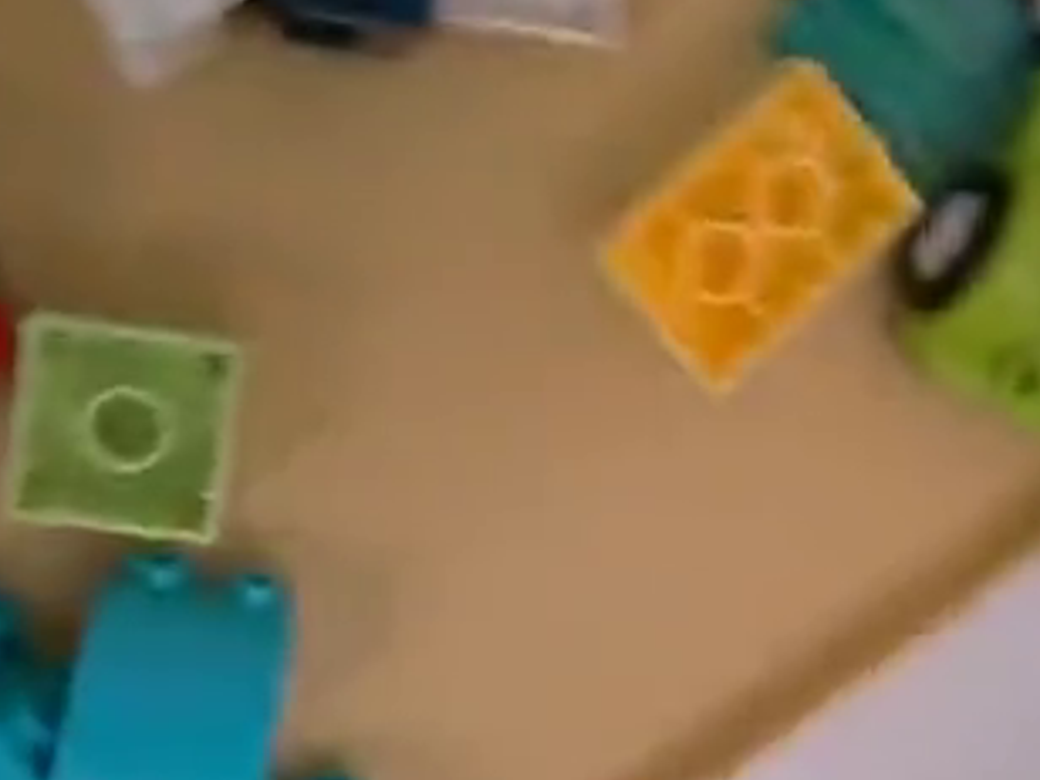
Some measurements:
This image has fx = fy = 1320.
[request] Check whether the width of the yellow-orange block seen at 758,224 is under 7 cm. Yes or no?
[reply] yes
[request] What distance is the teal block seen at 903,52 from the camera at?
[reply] The depth is 22.4 cm.
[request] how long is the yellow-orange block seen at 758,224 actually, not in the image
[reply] Roughly 4.9 cm.
